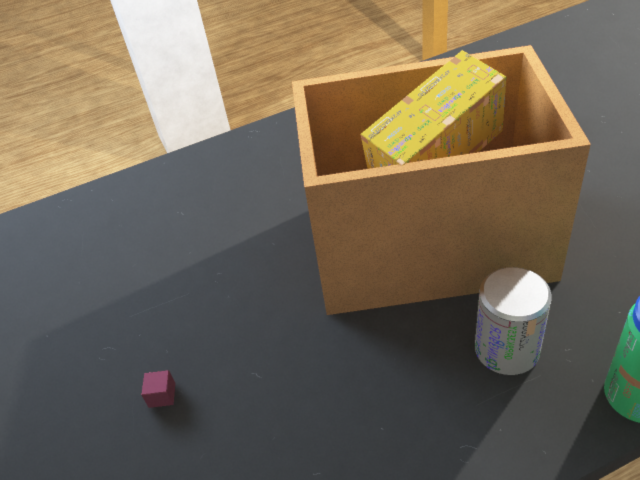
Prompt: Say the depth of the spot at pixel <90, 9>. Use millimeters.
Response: 3539

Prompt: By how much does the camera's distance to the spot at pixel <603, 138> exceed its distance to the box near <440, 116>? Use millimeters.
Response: 303

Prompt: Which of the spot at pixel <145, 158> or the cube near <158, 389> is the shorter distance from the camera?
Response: cube near <158, 389>

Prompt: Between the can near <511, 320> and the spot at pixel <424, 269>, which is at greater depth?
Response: spot at pixel <424, 269>

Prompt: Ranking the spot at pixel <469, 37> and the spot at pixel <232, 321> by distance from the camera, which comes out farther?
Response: spot at pixel <469, 37>

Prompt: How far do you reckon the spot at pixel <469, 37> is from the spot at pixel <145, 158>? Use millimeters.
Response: 1468

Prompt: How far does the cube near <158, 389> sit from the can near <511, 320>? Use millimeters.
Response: 402

